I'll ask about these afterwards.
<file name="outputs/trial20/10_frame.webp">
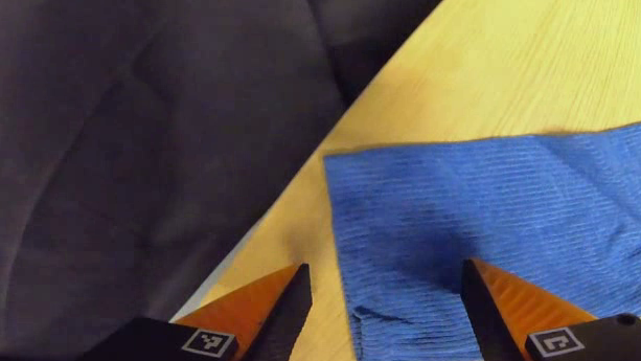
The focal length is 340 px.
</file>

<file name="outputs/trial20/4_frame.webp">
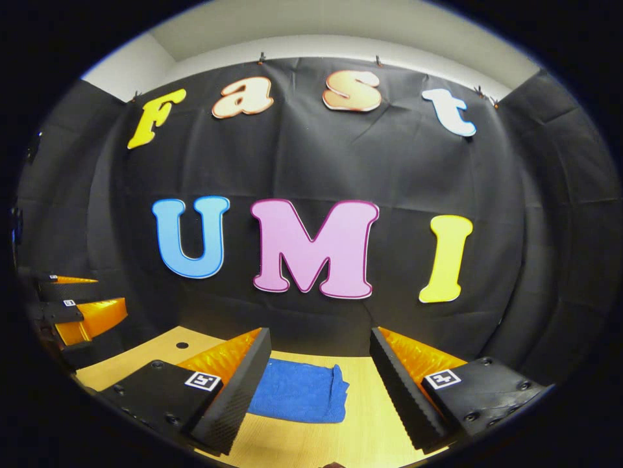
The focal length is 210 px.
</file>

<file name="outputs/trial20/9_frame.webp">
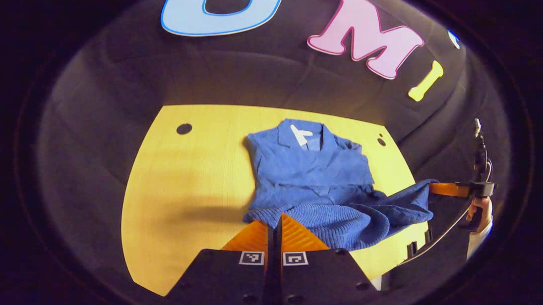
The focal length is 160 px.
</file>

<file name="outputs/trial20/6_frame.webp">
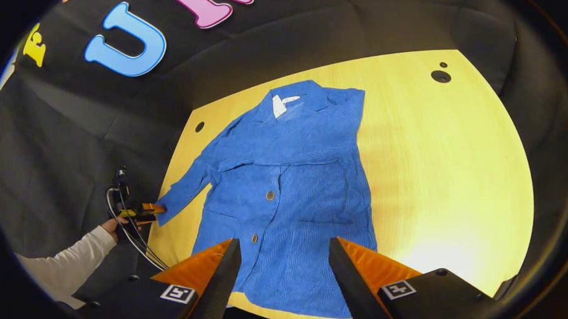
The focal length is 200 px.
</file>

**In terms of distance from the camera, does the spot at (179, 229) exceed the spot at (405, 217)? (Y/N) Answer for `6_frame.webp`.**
Y.

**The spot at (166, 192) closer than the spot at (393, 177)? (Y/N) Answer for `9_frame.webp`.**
Y.

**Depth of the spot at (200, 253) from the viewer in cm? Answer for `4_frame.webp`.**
63.4

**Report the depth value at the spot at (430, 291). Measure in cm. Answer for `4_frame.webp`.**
55.0

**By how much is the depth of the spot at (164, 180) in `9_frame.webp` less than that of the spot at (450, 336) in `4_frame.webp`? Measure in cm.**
19.9

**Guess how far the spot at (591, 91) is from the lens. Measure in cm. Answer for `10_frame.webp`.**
16.9

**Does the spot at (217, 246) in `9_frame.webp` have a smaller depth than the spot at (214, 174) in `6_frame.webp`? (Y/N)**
Y.

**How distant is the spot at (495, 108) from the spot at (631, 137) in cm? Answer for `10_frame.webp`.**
11.1

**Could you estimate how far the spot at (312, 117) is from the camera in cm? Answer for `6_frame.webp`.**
48.1

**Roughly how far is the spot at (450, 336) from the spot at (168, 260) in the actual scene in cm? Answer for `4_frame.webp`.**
110.7

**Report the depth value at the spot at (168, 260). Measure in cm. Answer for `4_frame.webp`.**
63.1

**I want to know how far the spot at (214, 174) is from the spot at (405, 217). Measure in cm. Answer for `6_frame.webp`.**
52.3

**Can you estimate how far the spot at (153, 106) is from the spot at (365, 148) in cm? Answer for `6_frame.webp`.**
87.9

